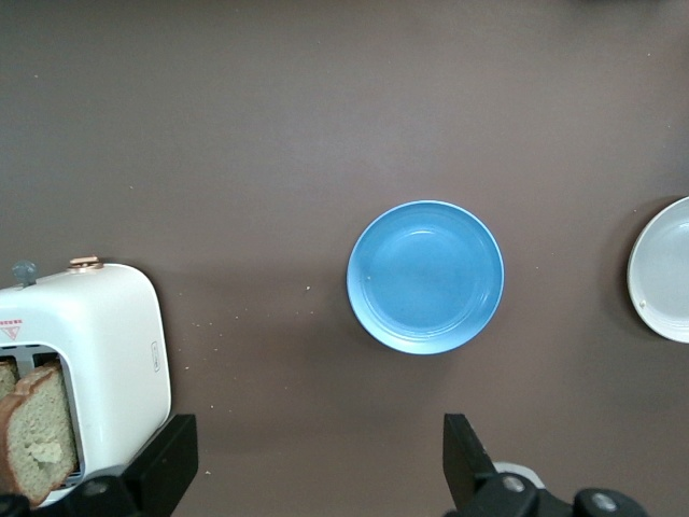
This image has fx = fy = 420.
Poking the slice at (37, 436) so it moves away from the image's vertical centre line: right or left side?
Answer:
right
Compared with the toaster at (89, 317), does the slice at (37, 436) have more room between it and the photo's top edge?
Answer:
yes
